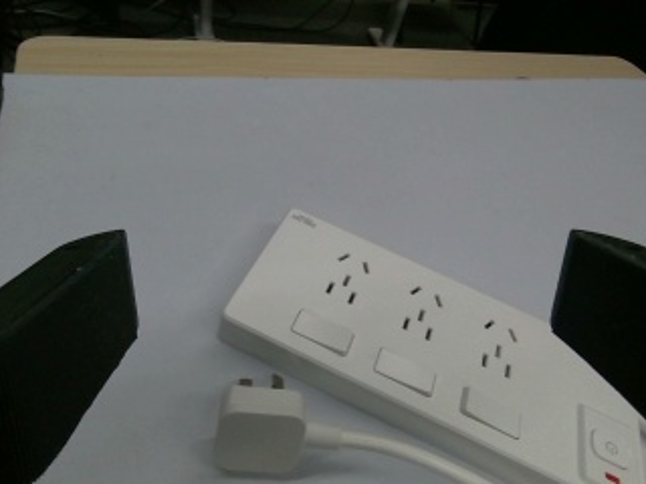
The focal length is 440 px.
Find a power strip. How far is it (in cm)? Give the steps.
Location: (437, 349)
Opposite edges: (253, 266), (641, 460)
Apparent size = √((641 - 253)² + (460 - 266)²) = 434 px
True size ≈ 21.2 cm
Depth = focal length × true size / apparent size = 440 × 21.2 / 434 = 21.5 cm
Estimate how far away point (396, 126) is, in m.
0.378
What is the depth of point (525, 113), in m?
0.441
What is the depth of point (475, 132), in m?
0.399
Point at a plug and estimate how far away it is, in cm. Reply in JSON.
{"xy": [259, 430], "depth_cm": 17.9}
